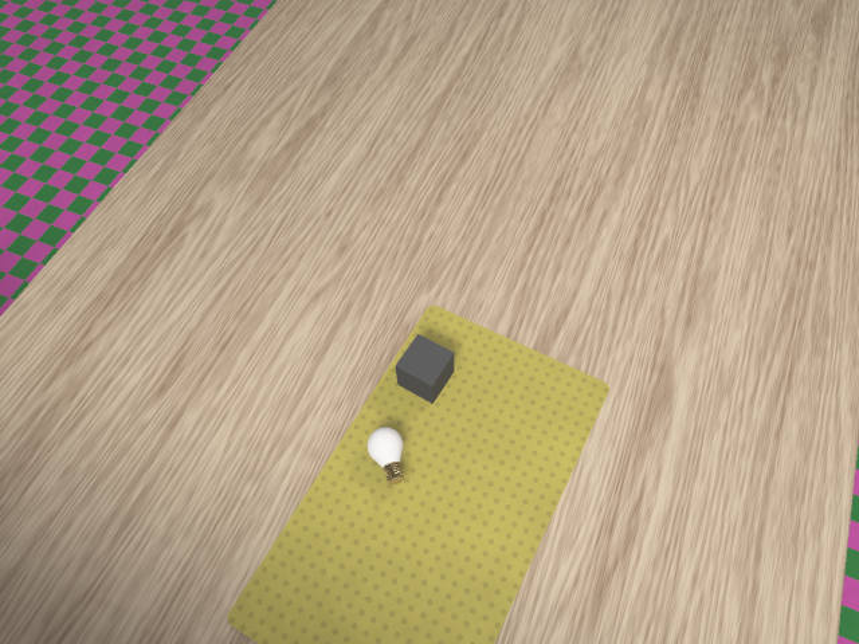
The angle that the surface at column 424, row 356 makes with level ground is 0 deg.
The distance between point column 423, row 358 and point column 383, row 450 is 9.9 cm.
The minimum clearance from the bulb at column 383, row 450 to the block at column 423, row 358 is 4.9 cm.
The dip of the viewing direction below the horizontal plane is 59 deg.
